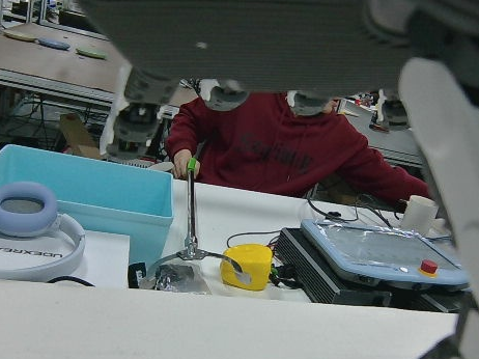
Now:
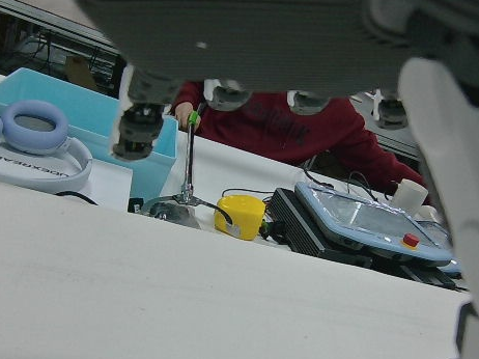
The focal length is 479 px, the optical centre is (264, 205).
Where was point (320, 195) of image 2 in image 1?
[328, 230]
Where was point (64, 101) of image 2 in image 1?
[54, 171]
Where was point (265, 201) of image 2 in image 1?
[272, 243]
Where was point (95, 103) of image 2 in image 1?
[87, 171]
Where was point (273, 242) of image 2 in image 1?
[285, 287]
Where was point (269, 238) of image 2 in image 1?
[280, 284]
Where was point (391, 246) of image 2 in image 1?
[409, 277]
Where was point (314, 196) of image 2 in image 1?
[322, 233]
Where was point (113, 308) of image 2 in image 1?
out of view
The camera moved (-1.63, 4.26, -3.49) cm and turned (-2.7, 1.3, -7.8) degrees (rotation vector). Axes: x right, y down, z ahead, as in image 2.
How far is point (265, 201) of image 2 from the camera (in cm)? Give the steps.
In image 1: (272, 243)
Lens distortion: small
Without the rotation = (272, 243) rotated by (2.7, -1.3, 7.8) degrees = (257, 220)
Shift in y = 220 - 201 = 19 px
Pixels from centre = 220 - 205 = 15 px
Depth = (focal length * move down - pixels from centre * move ahead) / shift = (479 * 4.26 - 15 * (-3.49)) / 19 = (2040.54 - (-52.35)) / 19 = 2092.89 / 19 = 110.2 cm
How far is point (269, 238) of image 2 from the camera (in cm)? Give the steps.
In image 1: (280, 284)
Lens distortion: small
Without the rotation = (280, 284) rotated by (2.7, -1.3, 7.8) degrees = (260, 262)
Shift in y = 262 - 238 = 24 px
Pixels from centre = 262 - 205 = 57 px
Depth = (focal length * move down - pixels from centre * move ahead) / shift = (479 * 4.26 - 57 * (-3.49)) / 24 = (2040.54 - (-198.93)) / 24 = 2239.47 / 24 = 93.3 cm
